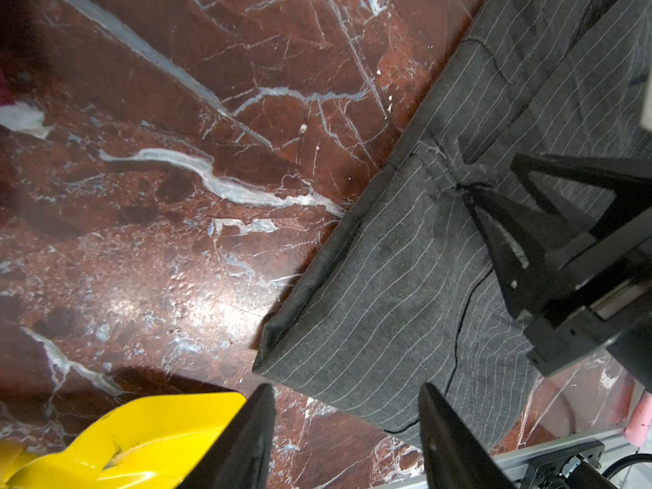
lens-to-point (516,453) distance (cm): 34.0
sensor-to-point (382,329) distance (cm): 18.4
distance camera to point (158,289) (cm): 15.6
point (390,461) camera range (cm): 25.7
point (408,439) vs point (355,285) depth delta (cm): 3.5
3D dist point (390,461) to point (328,236) (cm): 22.0
distance camera to point (328,236) (cm): 18.1
